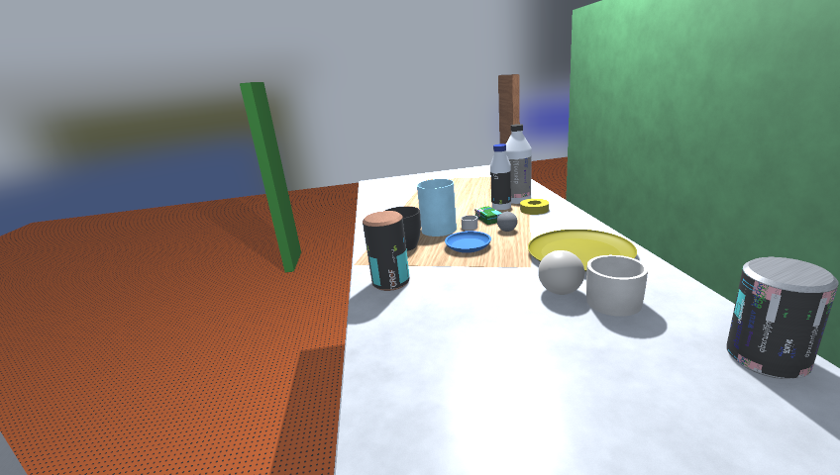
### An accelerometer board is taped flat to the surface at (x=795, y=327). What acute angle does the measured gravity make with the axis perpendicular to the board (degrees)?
90 deg

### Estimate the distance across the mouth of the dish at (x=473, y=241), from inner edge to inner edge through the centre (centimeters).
8.4 cm

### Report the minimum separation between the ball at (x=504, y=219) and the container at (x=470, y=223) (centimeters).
4.7 cm

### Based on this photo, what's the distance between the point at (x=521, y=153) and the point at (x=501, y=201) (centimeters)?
12.5 cm

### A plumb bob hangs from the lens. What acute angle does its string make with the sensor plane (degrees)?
22 deg

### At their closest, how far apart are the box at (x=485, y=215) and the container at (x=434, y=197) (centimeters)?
6.5 cm

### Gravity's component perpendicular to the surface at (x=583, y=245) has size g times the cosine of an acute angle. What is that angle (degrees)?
0 deg

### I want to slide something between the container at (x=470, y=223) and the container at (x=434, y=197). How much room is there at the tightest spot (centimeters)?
1.1 cm

